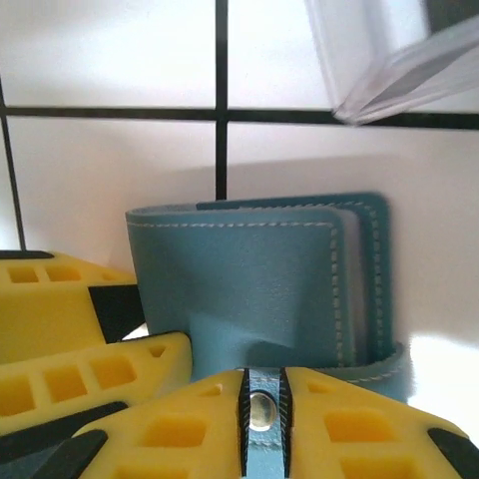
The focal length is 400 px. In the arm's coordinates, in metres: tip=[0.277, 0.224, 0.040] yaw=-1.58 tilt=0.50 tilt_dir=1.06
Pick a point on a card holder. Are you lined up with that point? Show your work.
Card holder: pixel (256, 289)
Going straight down, the gripper lands at: (287, 360)
Offset right in the picture ≈ -0.009 m
Offset up in the picture ≈ 0.019 m
Picture right, in the arm's axes = (cos(yaw), sin(yaw)) = (cos(-1.58), sin(-1.58)) = (-0.009, -1.000)
Picture up, in the arm's axes = (-sin(yaw), cos(yaw)) = (1.000, -0.009)
Move = offset right × picture right + offset up × picture up = -0.009 × (-0.009, -1.000) + 0.019 × (1.000, -0.009) = (0.019, 0.009) m
Goal = tip + move = (0.277, 0.224) + (0.019, 0.009) = (0.296, 0.233) m
Length of the move = √(0.019² + 0.009²) = 0.021 m
Lined up (within 0.02 m)? 0.021 ≥ 0.02, so no
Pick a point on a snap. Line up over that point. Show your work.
Snap: pixel (261, 410)
Going straight down, the gripper lands at: (287, 360)
Offset right in the picture ≈ -0.006 m
Offset up in the picture ≈ -0.014 m
Picture right, in the arm's axes = (cos(yaw), sin(yaw)) = (cos(-1.58), sin(-1.58)) = (-0.009, -1.000)
Picture up, in the arm's axes = (-sin(yaw), cos(yaw)) = (1.000, -0.009)
Move = offset right × picture right + offset up × picture up = -0.006 × (-0.009, -1.000) + (-0.014) × (1.000, -0.009) = (-0.014, 0.006) m
Goal = tip + move = (0.277, 0.224) + (-0.014, 0.006) = (0.263, 0.230) m
Length of the move = √((-0.014)² + 0.006²) = 0.015 m
Lined up to begin with (within 0.02 m)? 0.015 < 0.02, so yes
